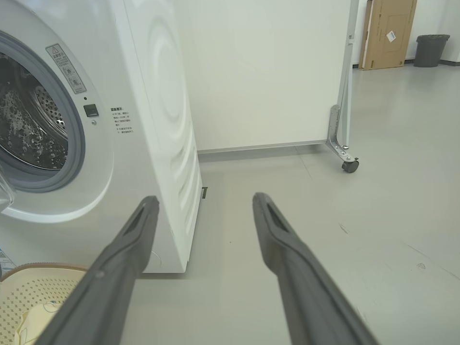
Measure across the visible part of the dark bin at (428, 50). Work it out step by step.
Physical span ≈ 24.9 cm
Edges: (417, 49), (442, 52)
Apparent span = sqrt((442 - 417)^2 + (52 - 49)^2) = 25 px
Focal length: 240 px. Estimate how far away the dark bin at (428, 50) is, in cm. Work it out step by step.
Depth = focal length * physical span / apparent span = 240 * 24.9 / 25 = 239.0 cm
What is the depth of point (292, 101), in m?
1.013
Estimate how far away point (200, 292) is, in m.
0.601
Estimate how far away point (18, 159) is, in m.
0.546
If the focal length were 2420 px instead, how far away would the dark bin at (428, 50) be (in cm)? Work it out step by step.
Depth = focal length * physical span / apparent span = 2420 * 24.9 / 25 = 2410.3 cm
